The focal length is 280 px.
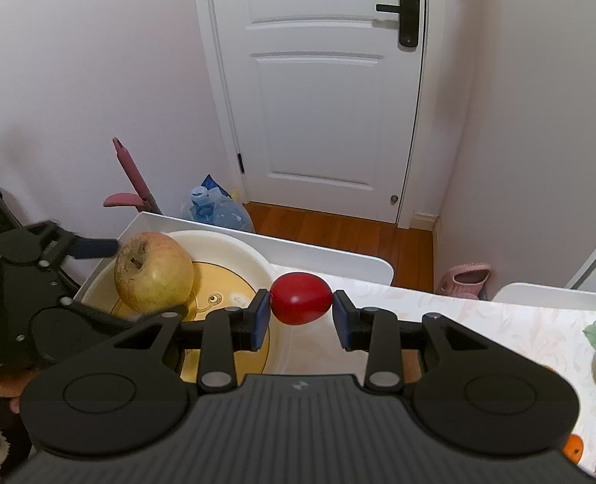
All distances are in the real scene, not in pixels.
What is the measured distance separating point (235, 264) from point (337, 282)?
0.307 ft

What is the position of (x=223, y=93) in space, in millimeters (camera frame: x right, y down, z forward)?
(-314, -613, 1047)

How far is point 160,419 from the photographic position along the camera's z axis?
0.042m

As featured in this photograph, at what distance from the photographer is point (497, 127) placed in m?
0.570

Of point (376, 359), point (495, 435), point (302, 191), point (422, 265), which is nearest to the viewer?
point (495, 435)

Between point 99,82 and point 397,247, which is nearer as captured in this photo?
point 99,82

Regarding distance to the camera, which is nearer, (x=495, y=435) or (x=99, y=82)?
(x=495, y=435)

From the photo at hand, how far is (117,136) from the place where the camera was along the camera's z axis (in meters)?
0.670

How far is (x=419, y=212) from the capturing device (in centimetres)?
122.8

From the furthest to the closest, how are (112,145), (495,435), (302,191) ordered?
(302,191), (112,145), (495,435)

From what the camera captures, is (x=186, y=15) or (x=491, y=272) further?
(x=186, y=15)

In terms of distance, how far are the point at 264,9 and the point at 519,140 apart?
2.954 ft

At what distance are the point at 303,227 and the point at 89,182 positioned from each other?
0.963 meters

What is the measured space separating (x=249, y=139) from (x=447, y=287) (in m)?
0.999

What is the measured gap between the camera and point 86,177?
23.53 inches

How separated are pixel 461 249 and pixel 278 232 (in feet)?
2.706

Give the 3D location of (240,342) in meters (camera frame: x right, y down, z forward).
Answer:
(-0.020, 0.035, 0.095)

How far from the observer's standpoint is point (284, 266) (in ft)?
0.877

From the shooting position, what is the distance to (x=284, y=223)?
54.58 inches

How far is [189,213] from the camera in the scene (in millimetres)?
943

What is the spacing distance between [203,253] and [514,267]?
559 millimetres

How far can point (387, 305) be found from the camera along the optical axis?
236 millimetres

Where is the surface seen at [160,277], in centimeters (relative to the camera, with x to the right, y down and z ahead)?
(-10.4, 2.8, 19.9)
